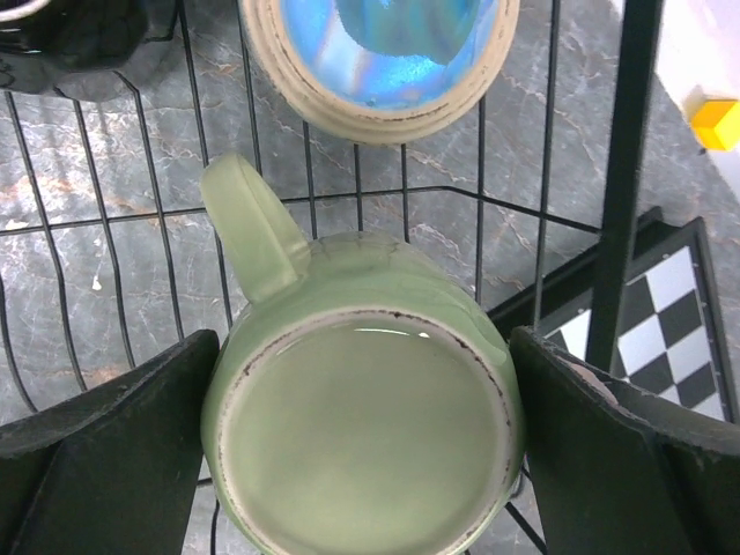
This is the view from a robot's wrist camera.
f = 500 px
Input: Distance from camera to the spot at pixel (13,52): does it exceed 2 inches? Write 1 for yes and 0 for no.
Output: 1
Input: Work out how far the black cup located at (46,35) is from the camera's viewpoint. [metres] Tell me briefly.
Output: The black cup located at (46,35) appears at a camera distance of 0.127 metres.
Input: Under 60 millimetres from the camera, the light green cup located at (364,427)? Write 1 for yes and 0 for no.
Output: 0
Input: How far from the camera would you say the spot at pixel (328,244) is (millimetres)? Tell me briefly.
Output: The z-distance from the camera to the spot at pixel (328,244) is 143 millimetres.
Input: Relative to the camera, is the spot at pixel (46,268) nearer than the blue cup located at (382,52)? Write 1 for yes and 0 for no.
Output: 0
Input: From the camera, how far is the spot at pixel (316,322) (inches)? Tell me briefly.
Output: The camera is separated from the spot at pixel (316,322) by 4.2 inches.
